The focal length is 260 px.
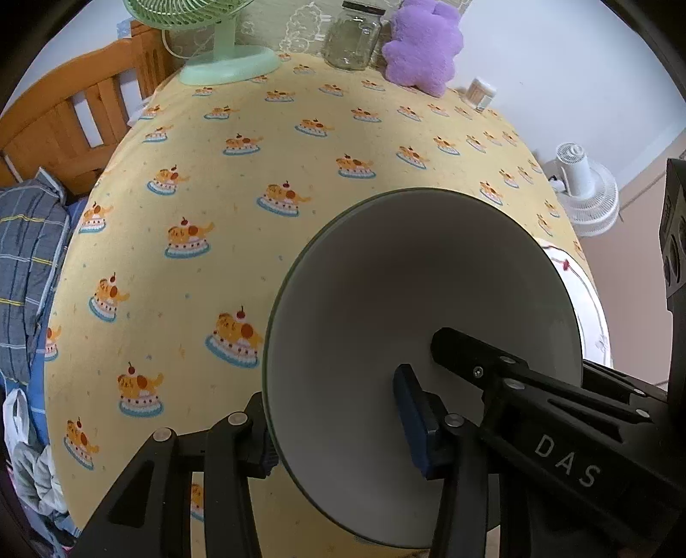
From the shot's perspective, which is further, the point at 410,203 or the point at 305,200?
the point at 305,200

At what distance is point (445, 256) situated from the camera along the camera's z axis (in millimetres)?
110

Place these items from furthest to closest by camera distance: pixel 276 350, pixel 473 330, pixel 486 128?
1. pixel 486 128
2. pixel 473 330
3. pixel 276 350

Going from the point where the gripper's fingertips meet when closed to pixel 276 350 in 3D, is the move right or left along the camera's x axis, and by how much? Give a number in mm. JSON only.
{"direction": "left", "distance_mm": 20}

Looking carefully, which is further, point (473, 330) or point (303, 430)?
point (473, 330)

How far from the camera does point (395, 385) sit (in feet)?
0.366

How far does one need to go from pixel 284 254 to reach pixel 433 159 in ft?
0.723

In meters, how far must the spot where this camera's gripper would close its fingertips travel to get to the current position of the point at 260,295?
0.079

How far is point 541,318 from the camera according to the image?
0.325 ft

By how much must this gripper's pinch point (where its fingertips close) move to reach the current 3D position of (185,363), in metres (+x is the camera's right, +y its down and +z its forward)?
(-0.102, 0.006, 0.012)

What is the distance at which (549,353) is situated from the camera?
0.095 meters

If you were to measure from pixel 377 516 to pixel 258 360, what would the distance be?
0.383ft

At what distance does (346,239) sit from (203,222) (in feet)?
0.480

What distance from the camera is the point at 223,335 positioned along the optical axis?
15.5 cm

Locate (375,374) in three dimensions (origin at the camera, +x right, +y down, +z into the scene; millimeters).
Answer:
(13, 33, 112)

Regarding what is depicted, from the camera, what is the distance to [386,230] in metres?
0.097

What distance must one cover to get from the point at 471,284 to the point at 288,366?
91mm

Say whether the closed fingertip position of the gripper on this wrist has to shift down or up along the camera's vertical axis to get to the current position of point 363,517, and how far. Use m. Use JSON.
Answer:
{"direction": "down", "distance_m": 0.035}

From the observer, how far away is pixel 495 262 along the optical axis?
10.5 cm

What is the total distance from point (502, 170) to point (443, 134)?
0.108 m

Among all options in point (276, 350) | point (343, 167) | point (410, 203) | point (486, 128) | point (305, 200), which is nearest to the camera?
point (276, 350)

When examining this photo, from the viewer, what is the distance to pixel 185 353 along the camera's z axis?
14.5cm

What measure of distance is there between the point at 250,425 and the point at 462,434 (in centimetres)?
6.7

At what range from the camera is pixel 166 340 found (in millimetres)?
143

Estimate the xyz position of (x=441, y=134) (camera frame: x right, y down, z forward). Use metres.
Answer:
(0.137, -0.237, 0.306)

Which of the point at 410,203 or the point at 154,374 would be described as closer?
the point at 410,203

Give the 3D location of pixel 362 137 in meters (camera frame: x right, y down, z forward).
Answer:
(0.018, -0.181, 0.255)
